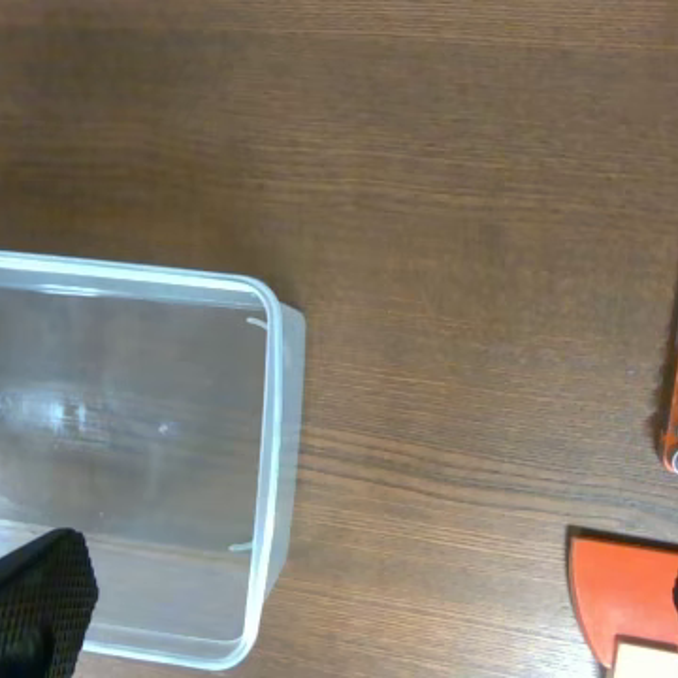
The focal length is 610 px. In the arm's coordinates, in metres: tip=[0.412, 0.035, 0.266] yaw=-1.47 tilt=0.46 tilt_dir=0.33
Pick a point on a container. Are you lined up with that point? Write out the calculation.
Container: pixel (31, 394)
Going straight down, the gripper lands at: (431, 401)
Gap right in the picture ≈ -0.264 m
Gap up in the picture ≈ 0.000 m
Picture right, in the arm's axes = (cos(yaw), sin(yaw)) = (cos(-1.47), sin(-1.47)) = (0.101, -0.995)
Picture up, in the arm's axes = (-sin(yaw), cos(yaw)) = (0.995, 0.101)
Move = gap right × picture right + gap up × picture up = -0.264 × (0.101, -0.995) + 0.000 × (0.995, 0.101) = (-0.027, 0.263) m
New position = tip + move = (0.412, 0.035) + (-0.027, 0.263) = (0.385, 0.298) m
Distance to move = √((-0.027)² + 0.263²) = 0.264 m
Lined up (within 0.02 m)? 0.264 ≥ 0.02, so no
